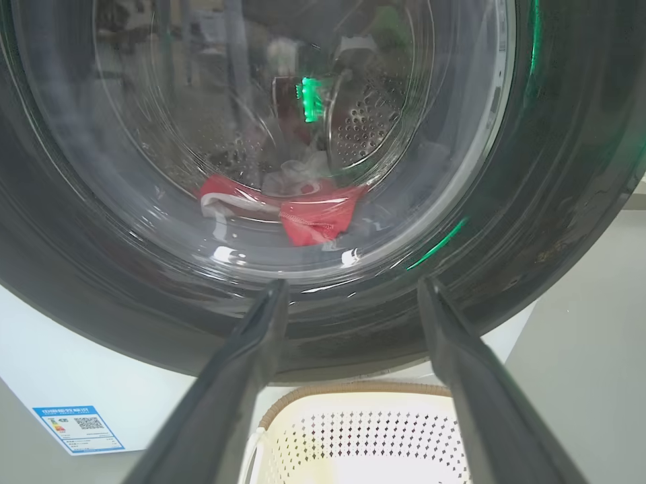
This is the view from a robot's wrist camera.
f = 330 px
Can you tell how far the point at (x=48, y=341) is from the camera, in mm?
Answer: About 319 mm
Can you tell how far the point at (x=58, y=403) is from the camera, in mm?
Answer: About 367 mm
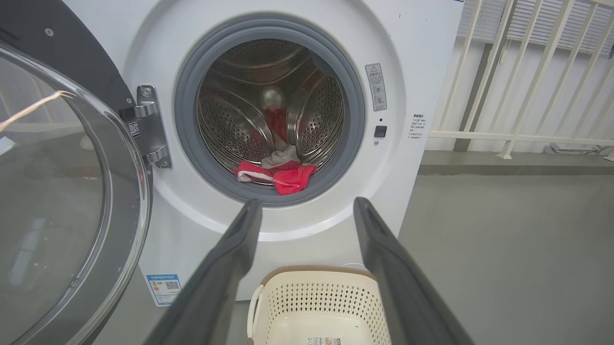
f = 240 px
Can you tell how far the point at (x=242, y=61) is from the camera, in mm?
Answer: About 671 mm
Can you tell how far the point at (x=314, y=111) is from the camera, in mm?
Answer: About 750 mm
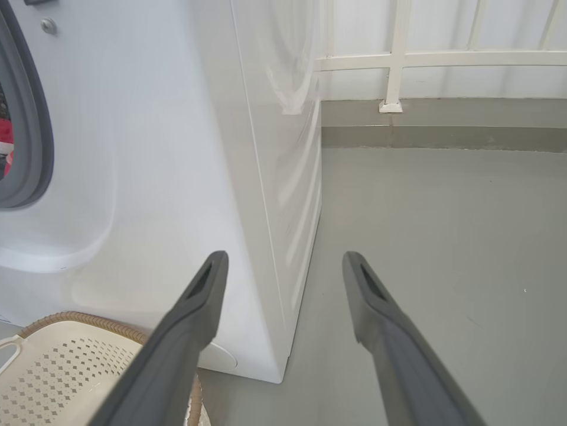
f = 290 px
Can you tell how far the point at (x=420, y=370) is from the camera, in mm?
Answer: About 60 mm
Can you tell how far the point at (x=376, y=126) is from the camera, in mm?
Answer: About 956 mm
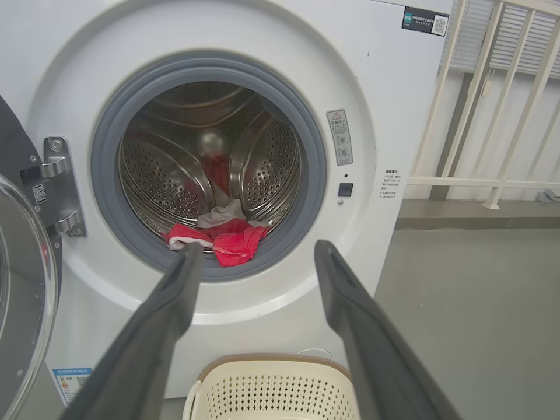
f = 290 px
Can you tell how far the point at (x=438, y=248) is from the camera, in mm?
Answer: About 1350 mm
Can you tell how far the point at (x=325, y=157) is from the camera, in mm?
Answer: About 432 mm
